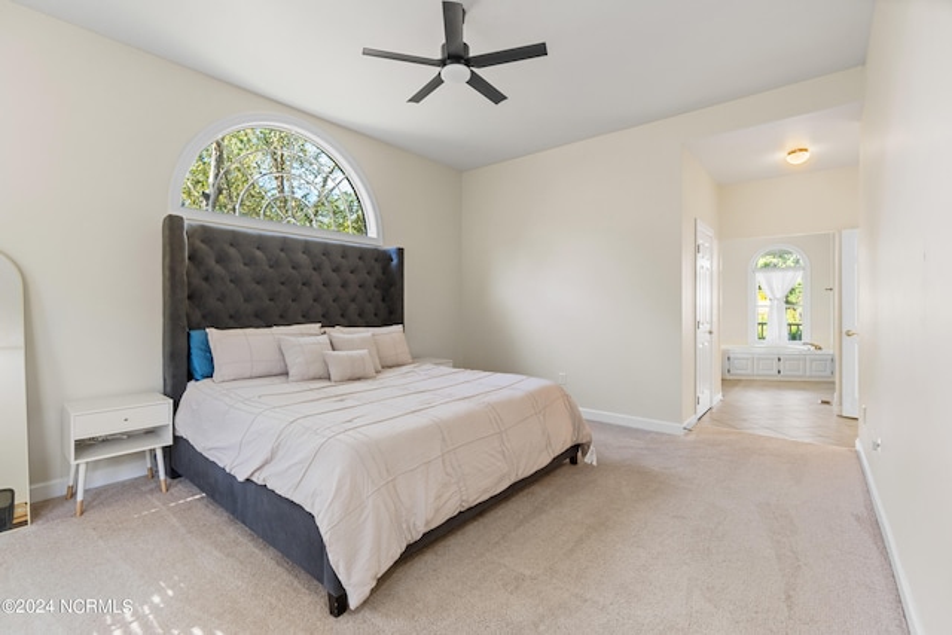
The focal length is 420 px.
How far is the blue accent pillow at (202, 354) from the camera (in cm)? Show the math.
Edges: (196, 329), (202, 379)
Real span ≈ 36.8 cm
Span in the image = √((202 − 196)² + (379 − 329)²) = 50 px
Distance = focal length × real span ÷ span in the image = 420 × 36.8 ÷ 50 = 309.1 cm
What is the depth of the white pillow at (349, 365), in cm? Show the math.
Edges: (327, 367), (372, 362)
Real span ≈ 34.1 cm
Span in the image = √((372 − 327)² + (367 − 362)²) = 45 px
Distance = focal length × real span ÷ span in the image = 420 × 34.1 ÷ 45 = 318.3 cm
